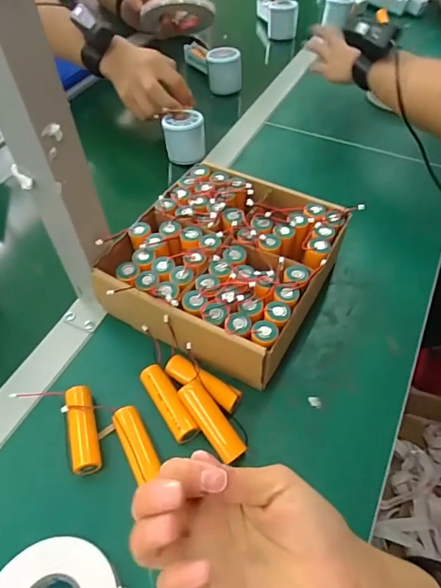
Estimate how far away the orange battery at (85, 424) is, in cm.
36.7
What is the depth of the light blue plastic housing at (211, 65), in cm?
76.1
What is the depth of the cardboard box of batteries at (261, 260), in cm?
44.0
